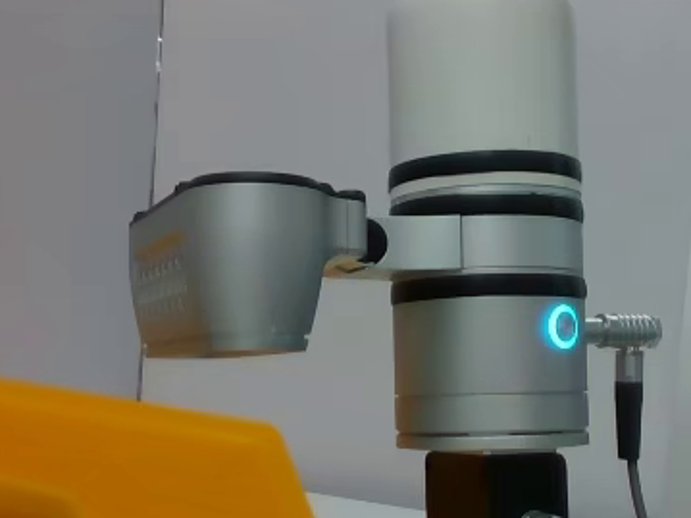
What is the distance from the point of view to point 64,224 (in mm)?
802

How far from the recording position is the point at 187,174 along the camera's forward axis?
0.907 metres

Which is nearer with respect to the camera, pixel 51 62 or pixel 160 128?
pixel 51 62

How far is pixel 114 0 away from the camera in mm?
841

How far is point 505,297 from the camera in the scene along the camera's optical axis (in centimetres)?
37.8

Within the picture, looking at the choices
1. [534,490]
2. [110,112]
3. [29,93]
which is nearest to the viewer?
[534,490]

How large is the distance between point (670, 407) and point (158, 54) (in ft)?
1.510

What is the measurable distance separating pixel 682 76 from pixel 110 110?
40.1 cm

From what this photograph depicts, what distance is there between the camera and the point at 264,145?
0.891 meters

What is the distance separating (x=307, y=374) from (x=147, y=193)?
18.5cm

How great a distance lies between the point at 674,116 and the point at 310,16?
10.72 inches

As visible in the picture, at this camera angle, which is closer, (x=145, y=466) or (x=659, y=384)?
(x=145, y=466)

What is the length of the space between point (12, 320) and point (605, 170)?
0.414 meters

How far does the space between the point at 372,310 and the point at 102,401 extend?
37.2 cm

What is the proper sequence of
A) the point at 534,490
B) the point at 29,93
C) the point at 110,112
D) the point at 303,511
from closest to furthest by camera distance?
the point at 534,490
the point at 303,511
the point at 29,93
the point at 110,112

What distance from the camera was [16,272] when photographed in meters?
0.754

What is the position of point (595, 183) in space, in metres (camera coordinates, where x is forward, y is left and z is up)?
(0.831, -0.177, 0.053)

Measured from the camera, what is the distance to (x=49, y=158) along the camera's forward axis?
777 mm

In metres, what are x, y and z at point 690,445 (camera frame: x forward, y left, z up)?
(2.615, -0.777, -0.422)

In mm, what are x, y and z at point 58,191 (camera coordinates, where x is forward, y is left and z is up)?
(791, 190, 44)

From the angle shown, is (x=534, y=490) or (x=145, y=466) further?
(x=145, y=466)

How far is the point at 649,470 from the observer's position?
83.0cm

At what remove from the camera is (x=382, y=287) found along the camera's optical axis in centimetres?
87.2
